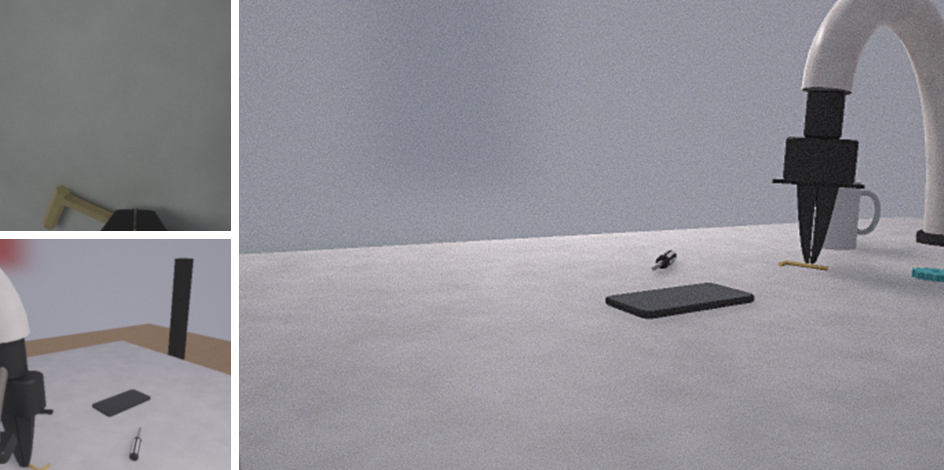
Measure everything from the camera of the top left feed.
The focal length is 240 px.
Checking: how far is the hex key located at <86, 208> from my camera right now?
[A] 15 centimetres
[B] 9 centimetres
[B]
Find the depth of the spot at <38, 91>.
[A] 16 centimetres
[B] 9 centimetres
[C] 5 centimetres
[B]
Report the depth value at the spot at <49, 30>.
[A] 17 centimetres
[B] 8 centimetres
[B]
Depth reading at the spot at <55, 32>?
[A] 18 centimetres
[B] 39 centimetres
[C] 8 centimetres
[C]
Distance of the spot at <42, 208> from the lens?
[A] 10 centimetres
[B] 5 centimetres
[A]
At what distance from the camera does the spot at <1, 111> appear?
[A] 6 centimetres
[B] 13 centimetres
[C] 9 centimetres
[C]
